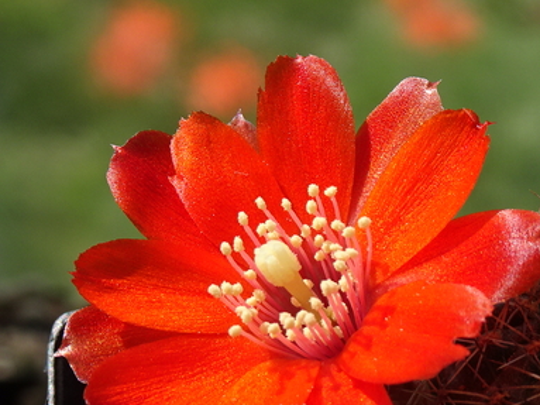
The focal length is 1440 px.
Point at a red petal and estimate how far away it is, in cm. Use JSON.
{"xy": [167, 384], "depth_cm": 11.7}
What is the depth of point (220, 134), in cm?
12.4
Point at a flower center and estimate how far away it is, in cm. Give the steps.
Position in the image: (298, 278)
Edges: (272, 349), (333, 186)
Span in the image = sqrt((333 - 272)^2 + (349 - 186)^2) = 174 px
Real span: about 1.4 cm
Depth = focal length * real span / span in the image = 1440 * 1.4 / 174 = 11.6 cm
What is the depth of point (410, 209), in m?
0.120
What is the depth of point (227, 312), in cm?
12.1
